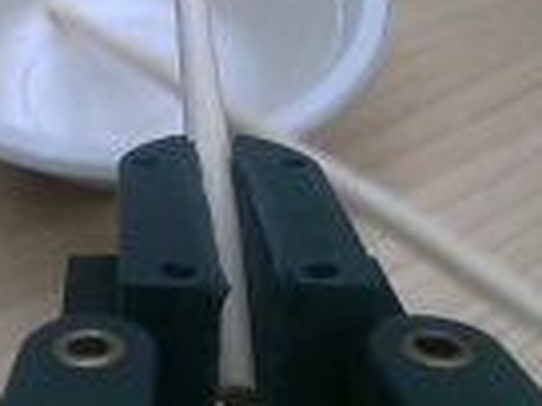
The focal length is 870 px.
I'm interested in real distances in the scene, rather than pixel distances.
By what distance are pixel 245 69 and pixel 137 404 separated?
189mm

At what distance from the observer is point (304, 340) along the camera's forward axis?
0.082 meters

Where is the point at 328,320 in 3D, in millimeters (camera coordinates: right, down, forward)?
(5, 11, 82)

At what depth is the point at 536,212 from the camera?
24.5 cm

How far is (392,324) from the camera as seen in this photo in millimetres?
80

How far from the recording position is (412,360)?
0.075 meters

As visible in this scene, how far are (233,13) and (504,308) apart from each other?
0.109 meters

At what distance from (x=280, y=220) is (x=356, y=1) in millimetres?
141

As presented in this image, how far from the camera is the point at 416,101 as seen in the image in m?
0.264

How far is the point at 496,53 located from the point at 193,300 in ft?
0.732

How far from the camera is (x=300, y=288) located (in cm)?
8.1

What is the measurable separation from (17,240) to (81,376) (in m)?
0.151

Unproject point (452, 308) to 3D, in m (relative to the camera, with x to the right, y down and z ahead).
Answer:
(0.043, 0.025, 0.221)

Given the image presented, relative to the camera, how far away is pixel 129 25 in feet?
0.821

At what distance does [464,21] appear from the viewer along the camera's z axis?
28.9 cm

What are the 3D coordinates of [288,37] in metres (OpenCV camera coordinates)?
(0.004, -0.046, 0.241)

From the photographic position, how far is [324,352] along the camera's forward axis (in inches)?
3.26
